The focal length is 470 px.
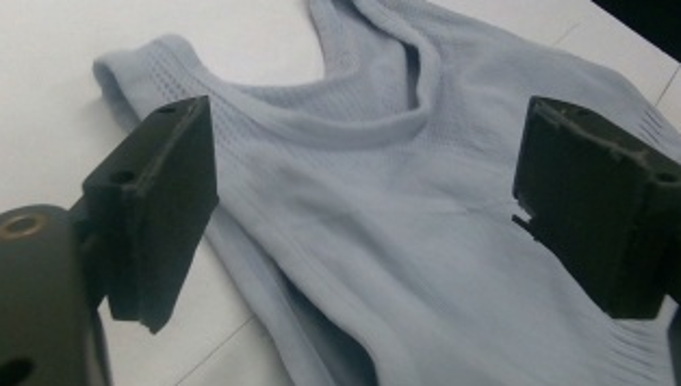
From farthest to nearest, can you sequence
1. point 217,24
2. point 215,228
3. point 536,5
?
point 536,5 > point 217,24 > point 215,228

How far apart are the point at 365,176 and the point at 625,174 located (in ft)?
0.546

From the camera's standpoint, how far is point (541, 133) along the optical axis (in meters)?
0.101

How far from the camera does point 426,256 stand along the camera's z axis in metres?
0.227

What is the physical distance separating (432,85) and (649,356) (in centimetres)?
18.1

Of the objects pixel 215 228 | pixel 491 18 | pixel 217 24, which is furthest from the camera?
pixel 491 18

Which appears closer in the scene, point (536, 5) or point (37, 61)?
point (37, 61)

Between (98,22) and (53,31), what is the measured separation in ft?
0.074

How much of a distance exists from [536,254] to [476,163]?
59mm

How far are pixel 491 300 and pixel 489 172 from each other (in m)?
0.076

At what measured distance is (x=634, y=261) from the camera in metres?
0.082

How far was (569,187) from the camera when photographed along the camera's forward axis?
0.095 m

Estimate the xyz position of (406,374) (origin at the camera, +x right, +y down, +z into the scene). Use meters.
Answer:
(0.026, 0.071, 0.189)

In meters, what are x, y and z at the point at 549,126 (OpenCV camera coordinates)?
(0.044, -0.014, 0.099)

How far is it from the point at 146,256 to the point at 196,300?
113mm

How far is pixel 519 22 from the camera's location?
38.4 cm

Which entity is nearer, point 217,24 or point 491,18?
point 217,24

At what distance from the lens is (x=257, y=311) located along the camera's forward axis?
0.614 feet

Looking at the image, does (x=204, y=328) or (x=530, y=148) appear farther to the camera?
(x=204, y=328)

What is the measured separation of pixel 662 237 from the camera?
79mm

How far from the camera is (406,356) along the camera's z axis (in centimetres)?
19.4

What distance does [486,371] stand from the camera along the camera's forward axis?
20.6cm

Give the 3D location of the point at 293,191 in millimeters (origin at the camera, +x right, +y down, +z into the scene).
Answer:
(-22, -1, 220)
